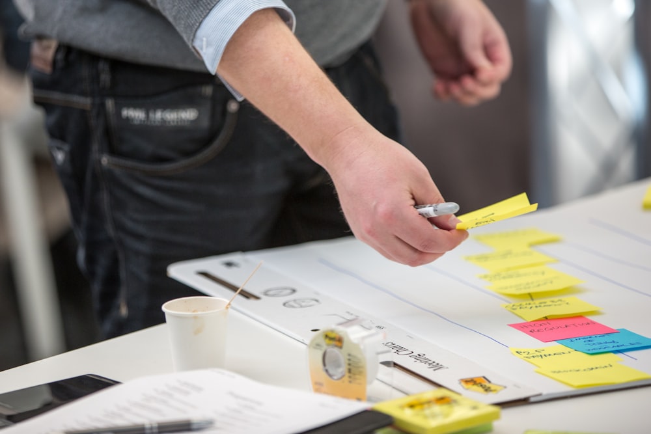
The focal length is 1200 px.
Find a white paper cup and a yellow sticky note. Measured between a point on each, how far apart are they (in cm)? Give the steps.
White paper cup: pixel (197, 331), depth ≈ 111.5 cm
Yellow sticky note: pixel (563, 356), depth ≈ 114.5 cm
Gap across the image ≈ 34.8 cm
Depth gap = 114.5 - 111.5 = 3.0 cm
Straight-line distance = sqrt(gap across the image^2 + depth gap^2) = sqrt(34.8^2 + 3.0^2) = 34.9 cm
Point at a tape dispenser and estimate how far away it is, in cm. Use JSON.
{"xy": [348, 360], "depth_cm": 104.4}
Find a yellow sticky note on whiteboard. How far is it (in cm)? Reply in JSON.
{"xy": [550, 308], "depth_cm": 126.8}
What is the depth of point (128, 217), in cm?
157.6
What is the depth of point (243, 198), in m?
1.591
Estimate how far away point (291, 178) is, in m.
1.621
